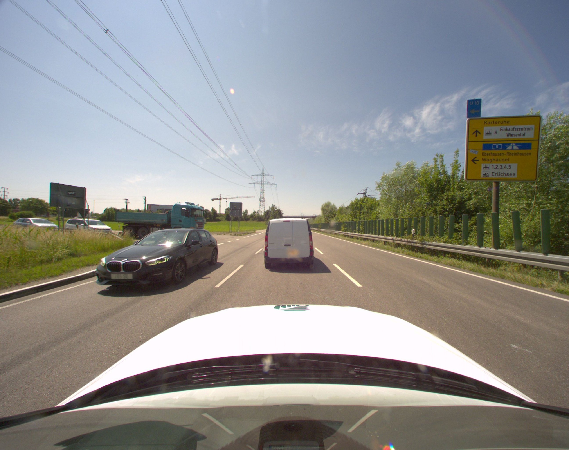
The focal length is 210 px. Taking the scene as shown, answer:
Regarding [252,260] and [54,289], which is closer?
[54,289]

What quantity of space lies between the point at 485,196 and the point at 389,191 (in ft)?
27.2

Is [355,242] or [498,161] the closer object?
[498,161]

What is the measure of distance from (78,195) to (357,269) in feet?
66.6

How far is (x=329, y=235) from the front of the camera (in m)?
31.0

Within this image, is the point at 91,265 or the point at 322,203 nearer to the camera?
the point at 91,265

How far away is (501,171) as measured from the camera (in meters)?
8.39

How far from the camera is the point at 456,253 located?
8.60m

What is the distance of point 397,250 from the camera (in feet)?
39.0

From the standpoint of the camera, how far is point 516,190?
10465 millimetres

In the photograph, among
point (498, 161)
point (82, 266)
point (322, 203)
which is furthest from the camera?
point (322, 203)

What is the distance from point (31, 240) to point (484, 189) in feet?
65.6

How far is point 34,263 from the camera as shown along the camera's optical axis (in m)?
7.12

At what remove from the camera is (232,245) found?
638 inches

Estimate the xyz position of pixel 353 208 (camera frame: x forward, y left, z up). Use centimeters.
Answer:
(2948, -899, 204)

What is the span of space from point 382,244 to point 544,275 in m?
8.30

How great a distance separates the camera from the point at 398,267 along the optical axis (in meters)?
7.45

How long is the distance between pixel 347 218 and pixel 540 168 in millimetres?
22683

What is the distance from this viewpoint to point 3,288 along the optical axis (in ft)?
15.6

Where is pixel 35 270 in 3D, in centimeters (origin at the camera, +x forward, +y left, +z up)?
(596, 709, -129)

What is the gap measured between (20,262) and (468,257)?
15.7 m

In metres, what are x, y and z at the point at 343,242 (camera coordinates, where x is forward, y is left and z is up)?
(18.16, -4.70, -1.61)

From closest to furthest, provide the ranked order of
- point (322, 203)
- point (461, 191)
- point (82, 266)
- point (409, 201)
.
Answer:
point (82, 266) → point (461, 191) → point (409, 201) → point (322, 203)
